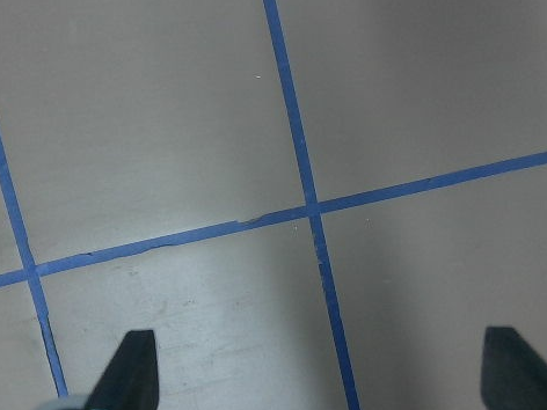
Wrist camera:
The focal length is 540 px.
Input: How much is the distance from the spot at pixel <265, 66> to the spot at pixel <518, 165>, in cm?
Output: 22.6 cm.
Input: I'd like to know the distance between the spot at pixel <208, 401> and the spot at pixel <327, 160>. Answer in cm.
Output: 23.0 cm.
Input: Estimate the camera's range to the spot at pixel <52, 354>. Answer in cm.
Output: 45.8 cm.
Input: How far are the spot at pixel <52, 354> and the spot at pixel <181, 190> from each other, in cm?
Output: 17.7 cm.
